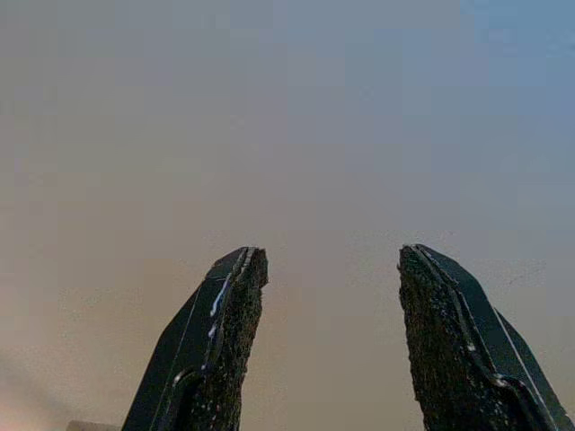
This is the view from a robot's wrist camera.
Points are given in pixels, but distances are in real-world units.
how far the point at (526, 278) from the point at (252, 65)
Use a full sentence.
=> The vector from the point at (526, 278) to the point at (252, 65) has a length of 245 millimetres.
how far the point at (517, 373) from the point at (242, 287)
Use a full sentence.
=> The vector from the point at (517, 373) to the point at (242, 287) has a length of 59 millimetres.
how far the point at (520, 92) from the point at (475, 61)
Use a full sentence.
=> The vector from the point at (520, 92) to the point at (475, 61) has a length of 29 millimetres.
